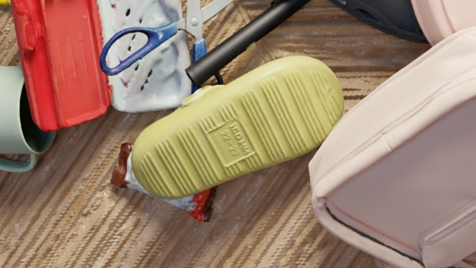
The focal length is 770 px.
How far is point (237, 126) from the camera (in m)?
0.626
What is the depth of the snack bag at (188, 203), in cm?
71.5
